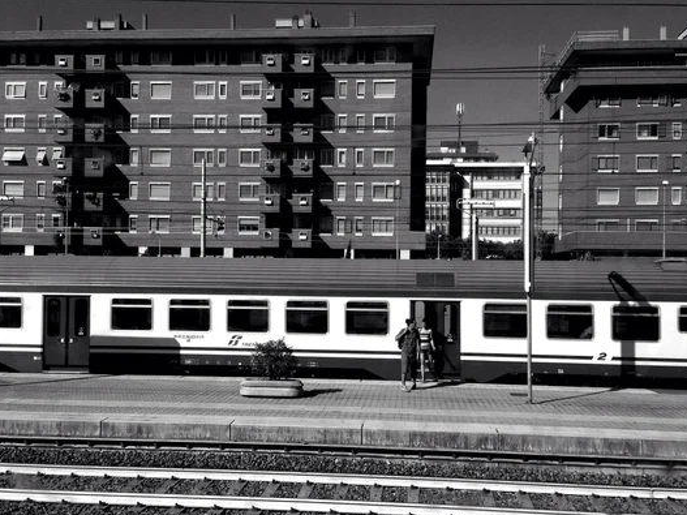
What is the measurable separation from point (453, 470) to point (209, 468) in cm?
387

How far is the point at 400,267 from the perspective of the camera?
20.6 meters

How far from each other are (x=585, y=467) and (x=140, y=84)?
4780 cm

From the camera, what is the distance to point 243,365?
20885mm

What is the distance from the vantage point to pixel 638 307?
19677 millimetres

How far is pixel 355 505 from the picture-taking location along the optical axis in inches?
367

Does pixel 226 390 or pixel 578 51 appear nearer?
pixel 226 390

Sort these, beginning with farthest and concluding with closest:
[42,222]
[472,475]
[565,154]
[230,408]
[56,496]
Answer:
[565,154] > [42,222] > [230,408] > [472,475] > [56,496]

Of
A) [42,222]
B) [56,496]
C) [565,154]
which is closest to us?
[56,496]

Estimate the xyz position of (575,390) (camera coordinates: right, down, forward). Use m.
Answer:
(5.88, 3.37, 18.69)

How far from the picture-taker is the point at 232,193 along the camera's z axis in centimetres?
5157

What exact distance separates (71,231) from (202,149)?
34.3 ft

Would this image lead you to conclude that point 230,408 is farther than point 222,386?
No

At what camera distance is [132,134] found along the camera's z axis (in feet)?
170

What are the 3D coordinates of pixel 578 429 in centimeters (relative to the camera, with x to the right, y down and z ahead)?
(415, 304, 1303)

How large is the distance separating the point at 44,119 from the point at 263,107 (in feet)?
51.1

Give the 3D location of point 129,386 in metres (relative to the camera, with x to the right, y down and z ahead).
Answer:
(-5.37, 3.24, 18.55)

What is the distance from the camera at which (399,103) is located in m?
51.7

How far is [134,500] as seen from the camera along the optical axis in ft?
31.8

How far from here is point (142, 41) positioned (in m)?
52.1

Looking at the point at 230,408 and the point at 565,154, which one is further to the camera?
the point at 565,154

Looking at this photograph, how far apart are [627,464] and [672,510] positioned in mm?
2056

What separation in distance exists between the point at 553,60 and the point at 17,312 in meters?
64.0
